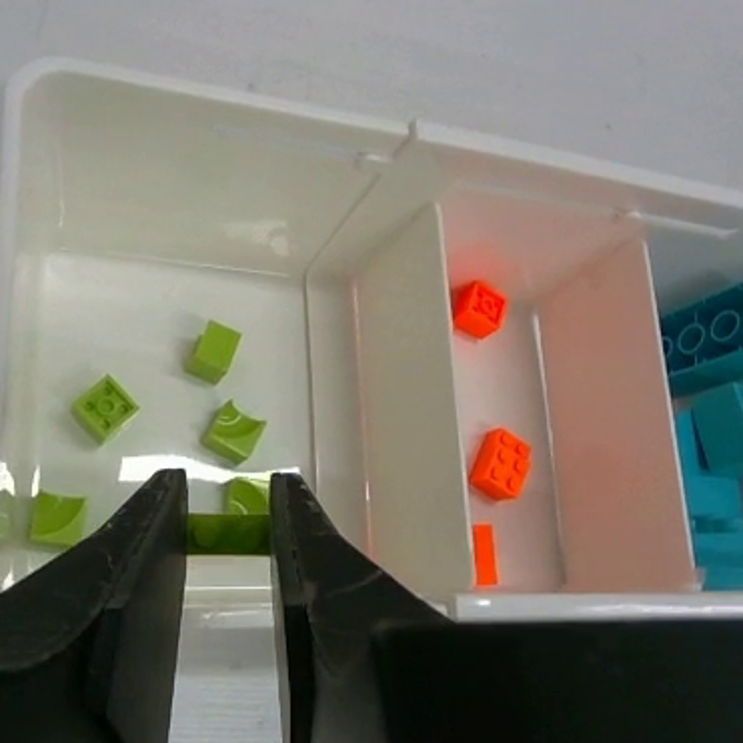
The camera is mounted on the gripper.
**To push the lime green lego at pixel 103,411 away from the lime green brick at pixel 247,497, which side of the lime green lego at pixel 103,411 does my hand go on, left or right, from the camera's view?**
Right

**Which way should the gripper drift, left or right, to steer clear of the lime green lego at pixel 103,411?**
Right

